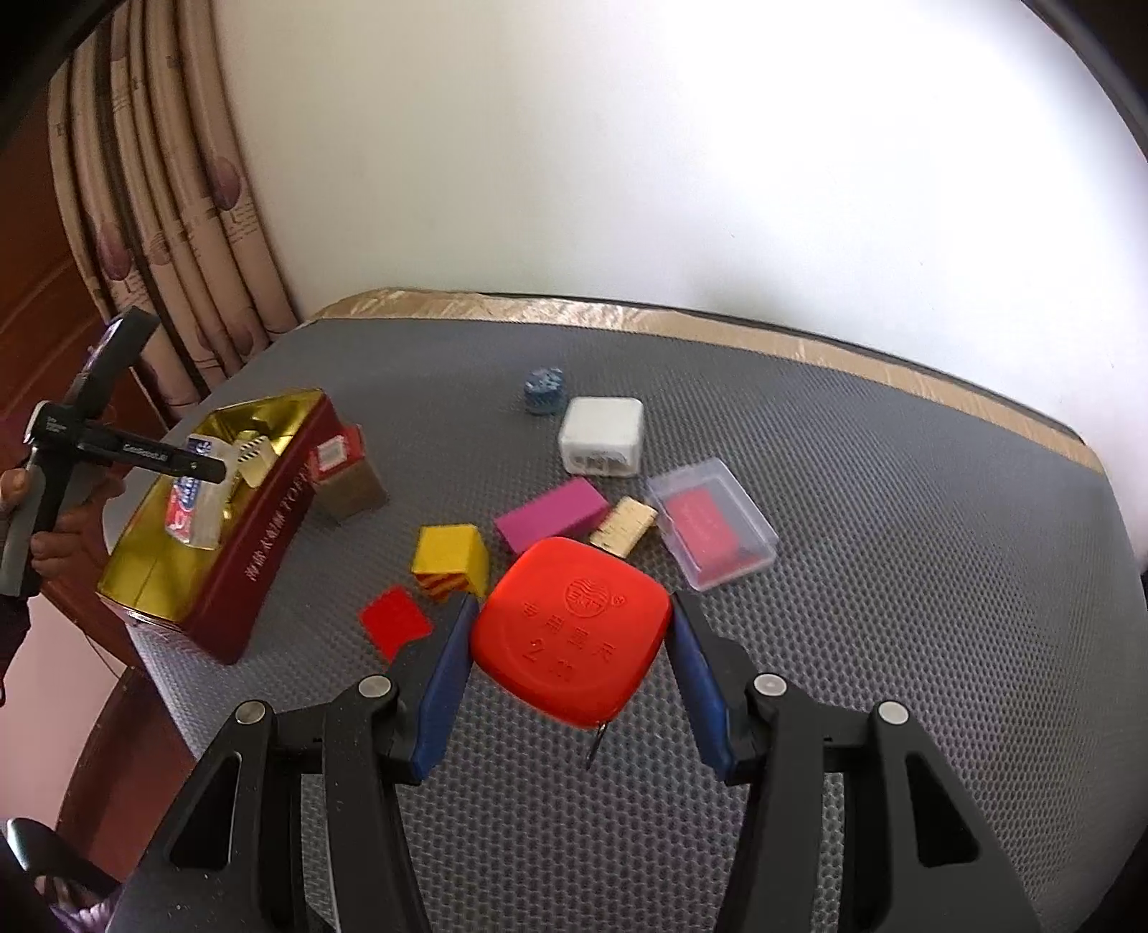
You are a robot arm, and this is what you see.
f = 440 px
Is the white box at pixel [602, 435] narrow enough for fingers limited to a 13 cm opening?
[1] Yes
[2] No
Answer: 1
Moving the red tile horizontally to reach the red square tape measure: right or left?
[1] right
[2] left
Answer: 1
relative to the red tile, is the ruler-marked wooden block at pixel [623, 528] left or right in the picture?
[1] left
[2] right
Answer: 2
Does the magenta block at pixel [552, 514] appear to the left or to the right of the red-brown box at pixel [344, 474] in the frame?
[1] right
[2] left
Answer: 1
Seen in the photo, is the white box at pixel [602, 435] positioned left or right of the tin at pixel [244, 573]?
[1] left
[2] right
Answer: 2
in terms of distance from the camera, is the red square tape measure farther or closer than the red-brown box at pixel [344, 474]?
[1] closer
[2] farther
Answer: 1
Relative to the photo, should the red square tape measure be pushed down or up so it arrives at the red-brown box at pixel [344, 474]?
[1] up
[2] down
Answer: 1
Relative to the camera, is the yellow block at pixel [450, 559] closer or farther than the red square tape measure?
[1] closer
[2] farther
Answer: 2
